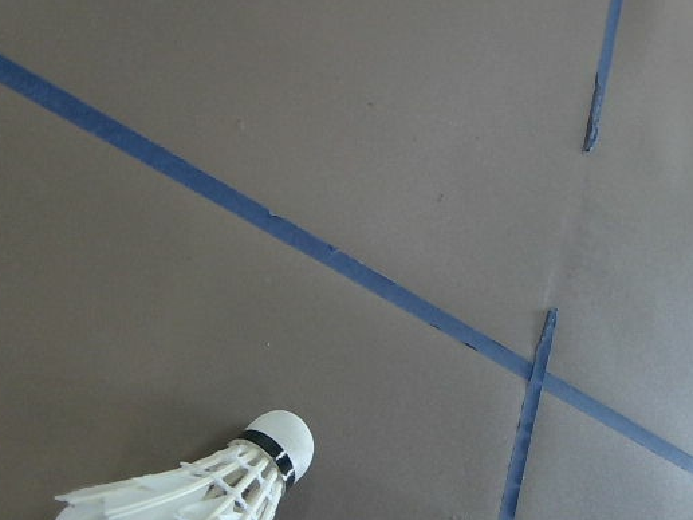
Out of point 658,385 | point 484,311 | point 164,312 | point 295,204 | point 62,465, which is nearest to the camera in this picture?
point 62,465

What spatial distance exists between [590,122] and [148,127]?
0.275 metres

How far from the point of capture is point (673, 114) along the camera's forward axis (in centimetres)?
44.9

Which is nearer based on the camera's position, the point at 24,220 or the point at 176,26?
the point at 24,220

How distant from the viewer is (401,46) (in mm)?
330

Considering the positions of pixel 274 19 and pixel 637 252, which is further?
pixel 637 252

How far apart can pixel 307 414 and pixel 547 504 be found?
0.143m

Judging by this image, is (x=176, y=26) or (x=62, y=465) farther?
(x=176, y=26)

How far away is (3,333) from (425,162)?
0.205m

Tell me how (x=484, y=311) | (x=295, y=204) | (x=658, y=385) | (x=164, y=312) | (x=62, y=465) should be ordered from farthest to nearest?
(x=658, y=385) → (x=484, y=311) → (x=295, y=204) → (x=164, y=312) → (x=62, y=465)

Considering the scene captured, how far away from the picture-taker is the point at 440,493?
287 mm

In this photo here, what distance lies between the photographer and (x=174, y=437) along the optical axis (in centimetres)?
23.2

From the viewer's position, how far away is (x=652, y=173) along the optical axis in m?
0.422

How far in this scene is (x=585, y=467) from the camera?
33.7cm

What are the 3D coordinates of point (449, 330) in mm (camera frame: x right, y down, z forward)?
(50, 34, 308)

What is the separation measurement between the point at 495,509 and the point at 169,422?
16.4 centimetres

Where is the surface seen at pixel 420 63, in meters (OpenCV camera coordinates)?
(0.039, -0.104, 0.335)

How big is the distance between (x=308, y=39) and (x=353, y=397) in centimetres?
16.8

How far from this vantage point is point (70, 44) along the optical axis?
9.56 inches

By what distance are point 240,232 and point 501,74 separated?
0.636 feet

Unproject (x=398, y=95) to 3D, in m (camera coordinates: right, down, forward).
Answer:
(0.027, -0.084, 0.323)

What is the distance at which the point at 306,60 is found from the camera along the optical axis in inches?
11.72

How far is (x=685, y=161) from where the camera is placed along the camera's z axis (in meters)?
0.446
